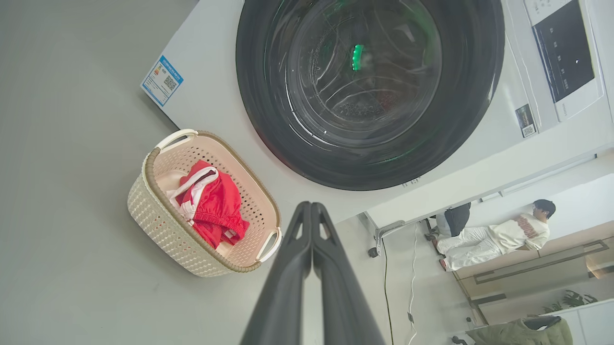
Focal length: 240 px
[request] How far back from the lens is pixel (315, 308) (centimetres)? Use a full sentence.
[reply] The distance from the camera to pixel (315, 308) is 69.9 centimetres.
